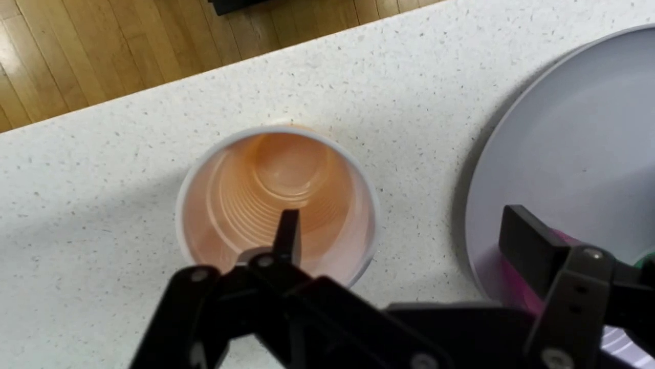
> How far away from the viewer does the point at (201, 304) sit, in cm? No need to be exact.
~9cm
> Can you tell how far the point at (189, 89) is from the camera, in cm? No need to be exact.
~26cm
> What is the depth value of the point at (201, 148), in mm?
~276mm
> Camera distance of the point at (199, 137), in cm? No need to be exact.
~27cm
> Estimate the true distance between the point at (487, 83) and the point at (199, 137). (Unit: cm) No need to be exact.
~21cm
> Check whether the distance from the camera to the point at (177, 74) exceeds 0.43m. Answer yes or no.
yes
